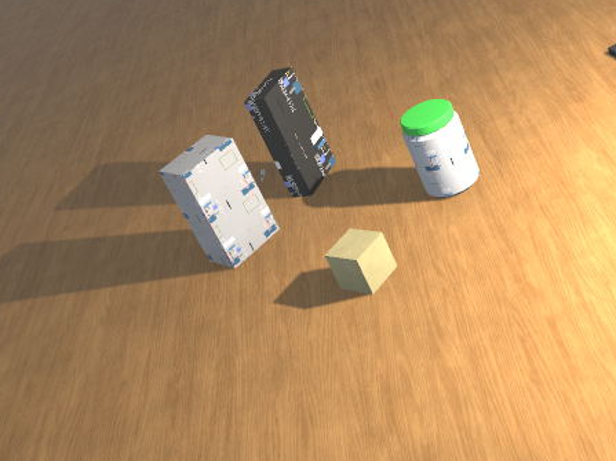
How far does pixel (312, 186) sit from the block at (361, 260)? Report lengths in centimeters.
=> 32 centimeters
Distance of the block at (361, 260) from camera < 270 centimeters? Write 1 for yes and 0 for no.
=> 1
What's the camera's distance to the jar at (438, 147)? Report lengths in centimeters.
=> 126 centimeters
What's the spatial distance between the jar at (438, 147) and the box at (291, 131)? Report lengths in centimeters.
=> 27 centimeters
Which of pixel (352, 259) and the box at (291, 131) is at the front, depth-wise?
=> pixel (352, 259)
What's the spatial distance between pixel (352, 259) and pixel (261, 158)? Report lengths in centimeters.
=> 53 centimeters
